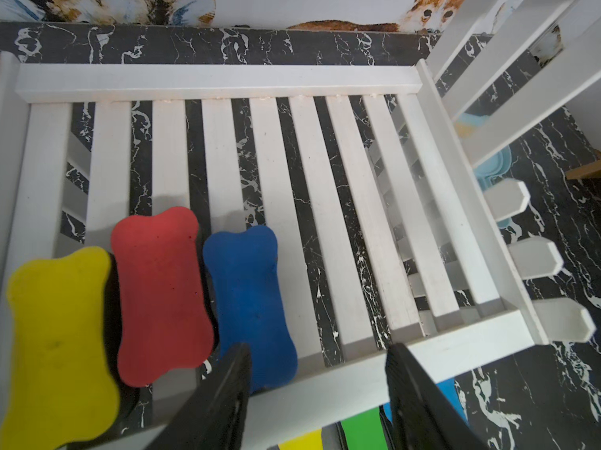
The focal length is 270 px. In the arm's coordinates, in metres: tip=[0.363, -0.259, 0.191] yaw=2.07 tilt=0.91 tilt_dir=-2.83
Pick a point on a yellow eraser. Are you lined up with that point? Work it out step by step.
Yellow eraser: pixel (65, 396)
Going straight down, the gripper lands at: (300, 350)
Gap right in the picture ≈ -0.090 m
Gap up in the picture ≈ -0.013 m
Picture right, in the arm's axes = (cos(yaw), sin(yaw)) = (cos(2.07), sin(2.07)) = (-0.479, 0.878)
Picture up, in the arm's axes = (-sin(yaw), cos(yaw)) = (-0.878, -0.479)
Move = gap right × picture right + gap up × picture up = -0.090 × (-0.479, 0.878) + (-0.013) × (-0.878, -0.479) = (0.055, -0.073) m
Goal = tip + move = (0.363, -0.259) + (0.055, -0.073) = (0.418, -0.332) m
Distance to move = √(0.055² + (-0.073)²) = 0.091 m
Lined up (within 0.02 m)? 0.091 ≥ 0.02, so no
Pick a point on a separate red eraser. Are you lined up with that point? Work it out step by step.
Separate red eraser: pixel (168, 336)
Going straight down, the gripper lands at: (300, 350)
Gap right in the picture ≈ -0.058 m
Gap up in the picture ≈ 0.007 m
Picture right, in the arm's axes = (cos(yaw), sin(yaw)) = (cos(2.07), sin(2.07)) = (-0.479, 0.878)
Picture up, in the arm's axes = (-sin(yaw), cos(yaw)) = (-0.878, -0.479)
Move = gap right × picture right + gap up × picture up = -0.058 × (-0.479, 0.878) + 0.007 × (-0.878, -0.479) = (0.022, -0.054) m
Goal = tip + move = (0.363, -0.259) + (0.022, -0.054) = (0.385, -0.313) m
Distance to move = √(0.022² + (-0.054)²) = 0.058 m
Lined up (within 0.02 m)? 0.058 ≥ 0.02, so no
